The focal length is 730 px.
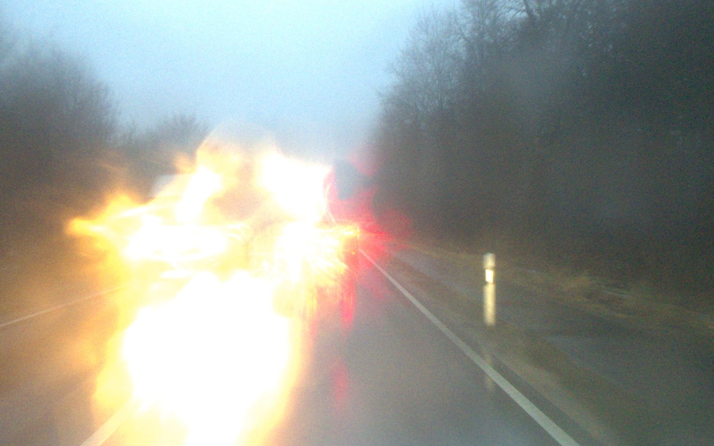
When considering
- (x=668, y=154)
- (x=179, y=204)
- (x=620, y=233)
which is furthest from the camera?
(x=620, y=233)

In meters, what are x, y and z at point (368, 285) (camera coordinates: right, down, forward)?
(0.32, 1.74, 21.23)

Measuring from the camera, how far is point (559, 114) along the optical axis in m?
40.6

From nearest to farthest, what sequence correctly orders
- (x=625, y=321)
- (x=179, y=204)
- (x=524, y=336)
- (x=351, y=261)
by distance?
1. (x=524, y=336)
2. (x=625, y=321)
3. (x=179, y=204)
4. (x=351, y=261)

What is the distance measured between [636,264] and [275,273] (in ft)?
49.2

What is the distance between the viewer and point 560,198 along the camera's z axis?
40.4 metres

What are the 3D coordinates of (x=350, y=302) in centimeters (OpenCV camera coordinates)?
(-19, 220, 2120)

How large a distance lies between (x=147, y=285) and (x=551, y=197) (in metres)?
26.7

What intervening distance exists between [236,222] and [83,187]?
2242 cm

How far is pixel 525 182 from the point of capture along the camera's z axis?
3907cm

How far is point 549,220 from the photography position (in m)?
39.0

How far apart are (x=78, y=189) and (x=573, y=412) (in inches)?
1359

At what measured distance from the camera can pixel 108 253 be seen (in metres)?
32.0

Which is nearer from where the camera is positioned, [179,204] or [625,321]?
[625,321]

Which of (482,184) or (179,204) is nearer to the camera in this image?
(179,204)

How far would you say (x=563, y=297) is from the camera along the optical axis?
16.2m

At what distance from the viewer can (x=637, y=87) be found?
2342 centimetres

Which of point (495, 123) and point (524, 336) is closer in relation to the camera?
point (524, 336)

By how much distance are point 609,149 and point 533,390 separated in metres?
23.5

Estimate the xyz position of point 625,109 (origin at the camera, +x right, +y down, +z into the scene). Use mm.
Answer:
(8829, -3556, 24114)

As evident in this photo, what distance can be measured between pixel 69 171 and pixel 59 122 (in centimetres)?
183

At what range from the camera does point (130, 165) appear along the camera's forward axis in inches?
1425

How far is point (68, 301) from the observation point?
1499cm
